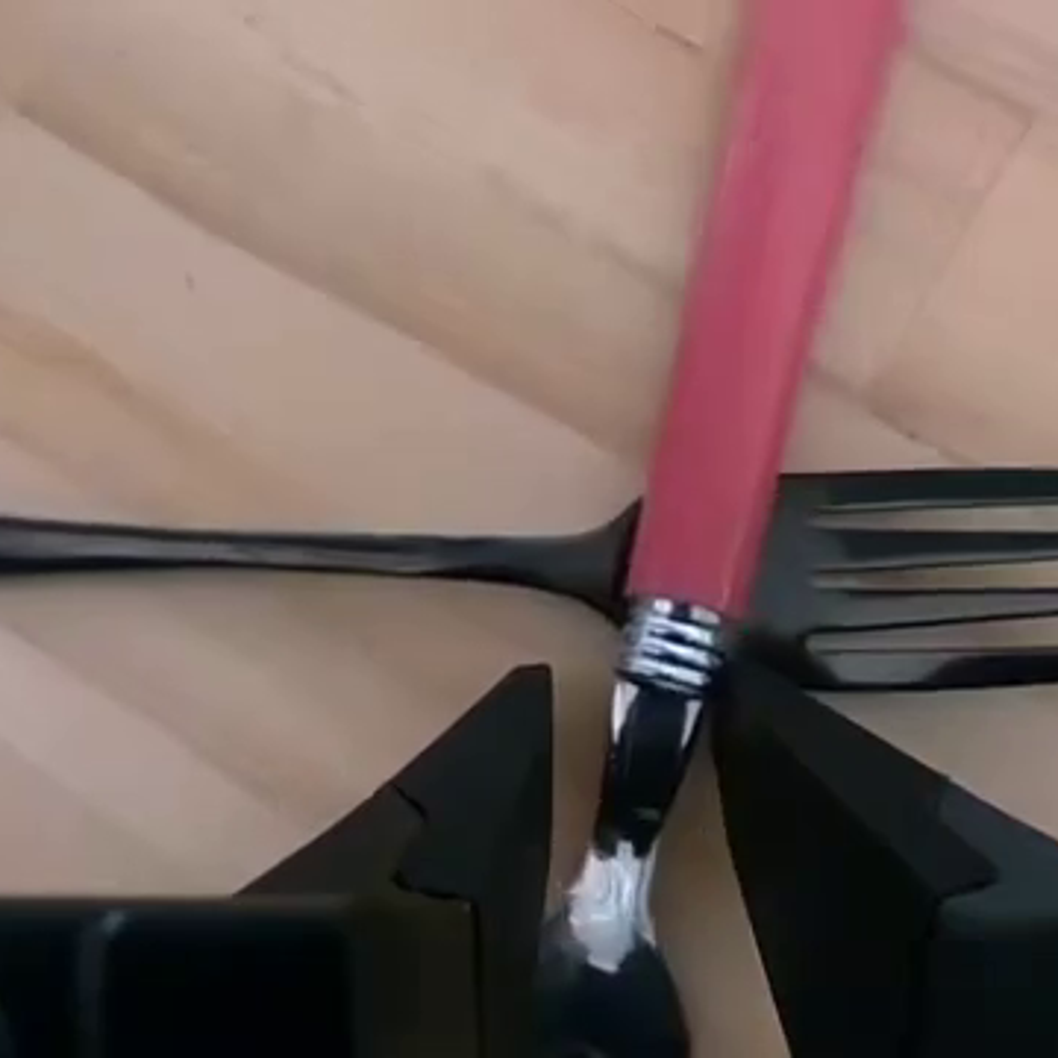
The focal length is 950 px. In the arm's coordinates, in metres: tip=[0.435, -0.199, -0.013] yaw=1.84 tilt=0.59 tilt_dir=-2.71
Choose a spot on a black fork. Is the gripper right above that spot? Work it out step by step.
Black fork: at (792, 577)
Going straight down, the gripper lands at: (646, 696)
Gap right in the picture ≈ 0.016 m
Gap up in the picture ≈ 0.011 m
Picture right, in the arm's axes = (cos(yaw), sin(yaw)) = (cos(1.84), sin(1.84)) = (-0.266, 0.964)
Picture up, in the arm's axes = (-sin(yaw), cos(yaw)) = (-0.964, -0.266)
Move = gap right * picture right + gap up * picture up = 0.016 * (-0.266, 0.964) + 0.011 * (-0.964, -0.266) = (-0.015, 0.012) m
Target = tip + move = (0.435, -0.199) + (-0.015, 0.012) = (0.420, -0.187) m
Length of the move = sqrt((-0.015)^2 + 0.012^2) = 0.019 m
Lined up (within 0.02 m)? 0.019 < 0.02, so yes
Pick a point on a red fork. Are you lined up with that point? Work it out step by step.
Red fork: at (753, 324)
Going straight down, the gripper lands at: (646, 696)
Gap right in the picture ≈ 0.012 m
Gap up in the picture ≈ 0.036 m
Picture right, in the arm's axes = (cos(yaw), sin(yaw)) = (cos(1.84), sin(1.84)) = (-0.266, 0.964)
Picture up, in the arm's axes = (-sin(yaw), cos(yaw)) = (-0.964, -0.266)
Move = gap right * picture right + gap up * picture up = 0.012 * (-0.266, 0.964) + 0.036 * (-0.964, -0.266) = (-0.038, 0.002) m
Target = tip + move = (0.435, -0.199) + (-0.038, 0.002) = (0.397, -0.197) m
Length of the move = sqrt((-0.038)^2 + 0.002^2) = 0.038 m
Lined up (within 0.02 m)? 0.038 >= 0.02, so no
